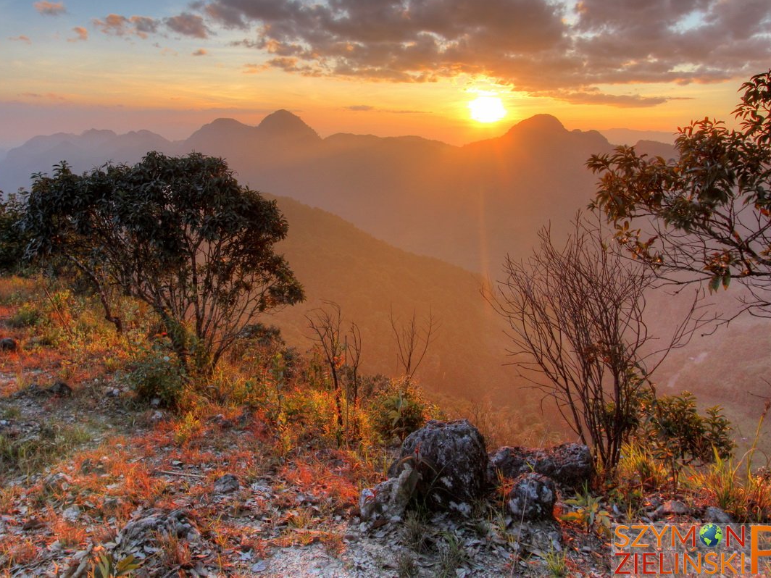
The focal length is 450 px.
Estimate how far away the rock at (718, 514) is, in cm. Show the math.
Edge pixels: (703, 514), (733, 520)
True size ~ 24.4 cm
Apparent size = sqrt((733 - 703)**2 + (520 - 514)**2) = 31 px
Distance from the camera = focal length * true size / apparent size = 450 * 24.4 / 31 = 354.2 cm
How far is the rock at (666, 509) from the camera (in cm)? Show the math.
Edge pixels: (648, 515), (689, 508)
True size ~ 36.0 cm
Apparent size = sqrt((689 - 648)**2 + (515 - 508)**2) = 42 px
Distance from the camera = focal length * true size / apparent size = 450 * 36.0 / 42 = 385.7 cm
